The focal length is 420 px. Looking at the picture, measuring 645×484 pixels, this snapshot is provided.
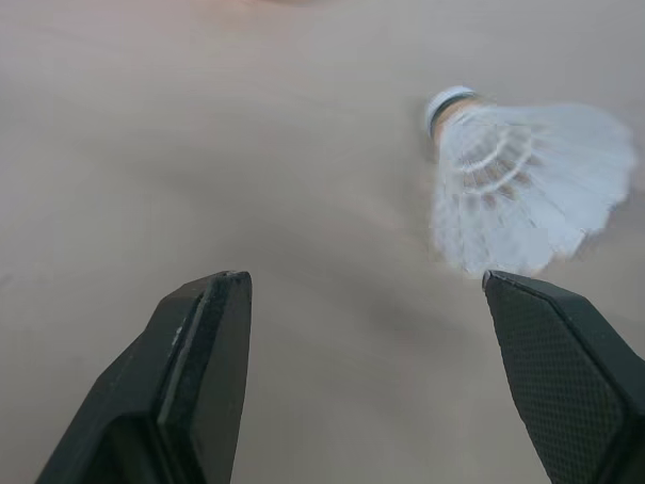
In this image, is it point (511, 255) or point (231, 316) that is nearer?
point (231, 316)

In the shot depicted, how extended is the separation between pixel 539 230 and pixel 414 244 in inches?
1.75

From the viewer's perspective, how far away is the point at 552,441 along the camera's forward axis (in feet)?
0.234

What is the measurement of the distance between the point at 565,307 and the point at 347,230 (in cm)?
7.6

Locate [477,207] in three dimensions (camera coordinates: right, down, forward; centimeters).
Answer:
(5.5, -1.2, 14.7)

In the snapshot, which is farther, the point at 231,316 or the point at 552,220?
the point at 552,220

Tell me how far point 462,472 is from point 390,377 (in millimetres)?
25

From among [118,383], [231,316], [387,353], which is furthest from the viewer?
[387,353]

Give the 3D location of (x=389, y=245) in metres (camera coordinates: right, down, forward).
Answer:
(0.022, 0.001, 0.136)

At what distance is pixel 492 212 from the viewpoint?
0.146 meters

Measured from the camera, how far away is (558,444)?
0.070 metres

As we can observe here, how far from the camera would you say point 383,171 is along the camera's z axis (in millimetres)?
155

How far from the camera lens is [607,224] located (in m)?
0.140

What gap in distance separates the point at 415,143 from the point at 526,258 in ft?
0.197

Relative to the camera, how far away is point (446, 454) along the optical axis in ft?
0.263

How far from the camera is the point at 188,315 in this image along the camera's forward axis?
0.232 ft

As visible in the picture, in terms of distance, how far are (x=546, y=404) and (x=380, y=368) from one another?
0.037 meters

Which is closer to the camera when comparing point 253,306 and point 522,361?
point 522,361

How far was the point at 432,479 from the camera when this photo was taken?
0.253ft

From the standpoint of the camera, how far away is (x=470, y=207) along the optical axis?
0.148 m

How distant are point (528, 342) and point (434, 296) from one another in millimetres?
42

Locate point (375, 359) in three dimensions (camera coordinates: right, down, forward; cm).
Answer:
(1.3, 2.9, 10.1)

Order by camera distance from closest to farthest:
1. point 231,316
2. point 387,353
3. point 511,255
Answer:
point 231,316, point 387,353, point 511,255
